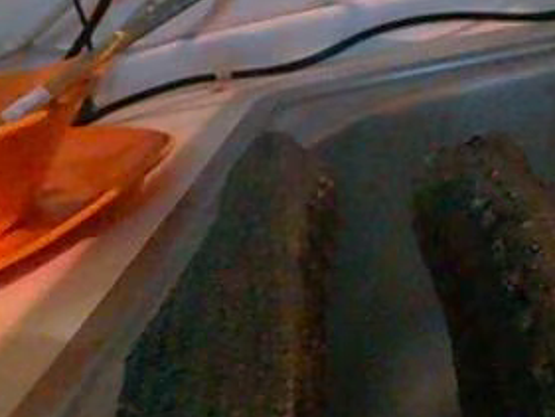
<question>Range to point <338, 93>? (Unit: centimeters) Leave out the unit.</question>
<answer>44.8</answer>
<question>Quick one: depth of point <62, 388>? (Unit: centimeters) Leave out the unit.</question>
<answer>24.4</answer>
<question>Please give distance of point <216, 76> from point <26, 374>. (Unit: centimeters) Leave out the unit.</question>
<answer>30.5</answer>
